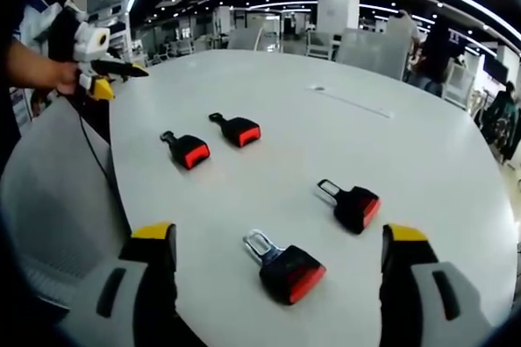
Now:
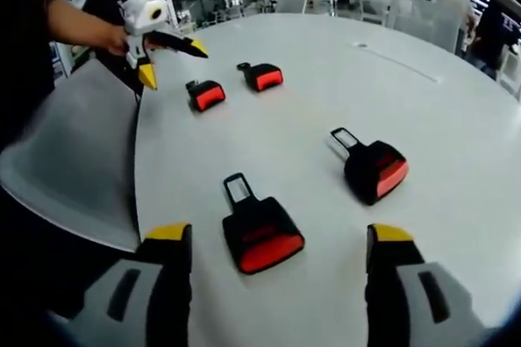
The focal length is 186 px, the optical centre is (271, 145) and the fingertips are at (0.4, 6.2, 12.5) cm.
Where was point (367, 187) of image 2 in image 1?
[355, 222]
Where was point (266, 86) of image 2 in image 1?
[246, 142]
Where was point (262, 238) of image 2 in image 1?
[299, 275]
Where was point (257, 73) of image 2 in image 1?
[237, 129]
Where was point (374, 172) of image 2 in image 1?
[359, 211]
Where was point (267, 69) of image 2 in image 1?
[245, 125]
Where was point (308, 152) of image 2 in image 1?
[301, 202]
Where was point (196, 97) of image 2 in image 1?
[184, 156]
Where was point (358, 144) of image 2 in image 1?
[340, 191]
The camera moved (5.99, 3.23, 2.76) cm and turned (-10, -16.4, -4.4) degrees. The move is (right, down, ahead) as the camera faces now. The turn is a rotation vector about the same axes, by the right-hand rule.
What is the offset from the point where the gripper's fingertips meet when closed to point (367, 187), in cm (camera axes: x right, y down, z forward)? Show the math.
Same point in image 1: (355, 222)
Lens distortion: too large to triangulate
Depth by eye ≈ 13.5 cm
Right of the camera ≈ 7.8 cm
Down from the camera ≈ 3.4 cm
Offset = (right, down, depth) - fingertips = (7.8, 3.4, 13.5) - (0.4, 6.2, 12.5) = (7.4, -2.8, 1.0) cm
Would closing now pinch that exact spot? no
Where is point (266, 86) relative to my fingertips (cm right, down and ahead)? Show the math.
Same point in image 1: (246, 142)
Lens distortion: small
With the camera's turn undone = (246, 142) rotated by (10, 16.4, 4.4) degrees = (301, 109)
Disparity in x = 301 - 266 = 35 px
Pixels from centre = 301 - 271 = 30 px
Depth = (focal length * move right - pixels from centre * move ahead) / disparity = (186 * 5.99 - 30 * 2.76) / 35 = (1114.14 - 82.8) / 35 = 1031.34 / 35 = 29.5 cm
Right of the camera ≈ -0.9 cm
Down from the camera ≈ -9.8 cm
Offset = (right, down, depth) - fingertips = (-0.9, -9.8, 29.5) - (0.4, 6.2, 12.5) = (-1.3, -16.0, 17.0) cm
Would closing now pinch that exact spot? no
